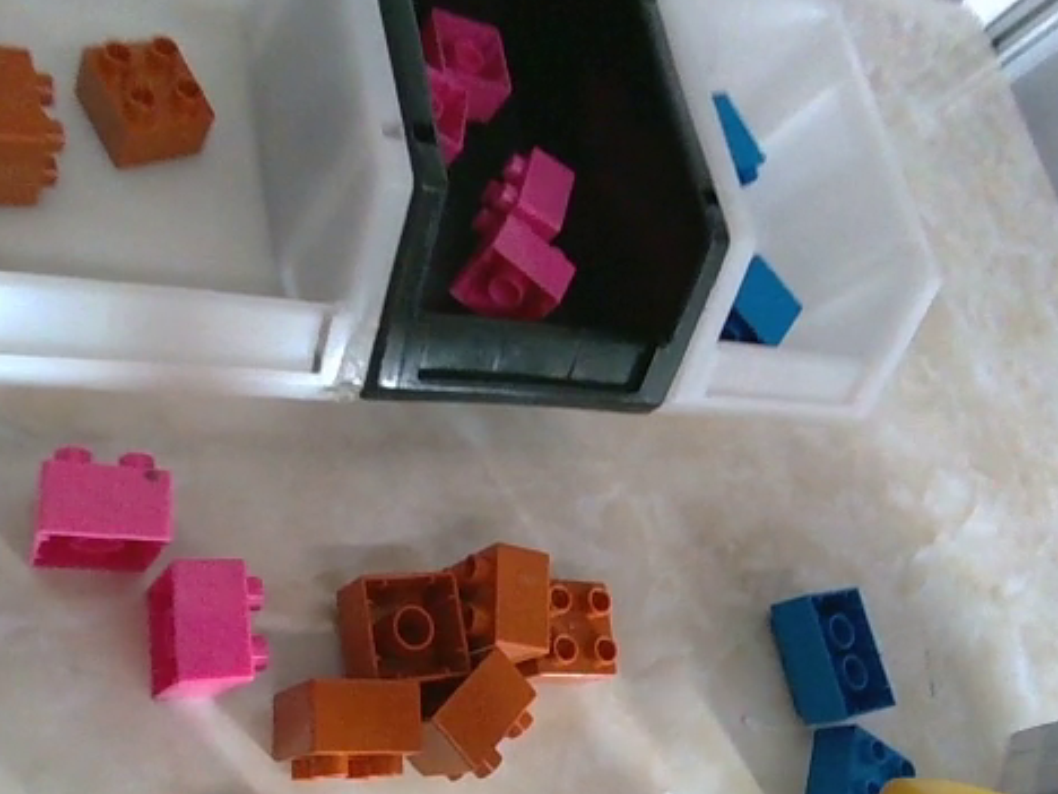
Side to side, the width of the pink lego seen at 102,516 is about 1.2 inches.
Comparing the pink lego seen at 102,516 with the black container seen at 575,7, the object at greater depth is the black container.
The white container seen at 229,268 sits 11.6 inches from the camera.
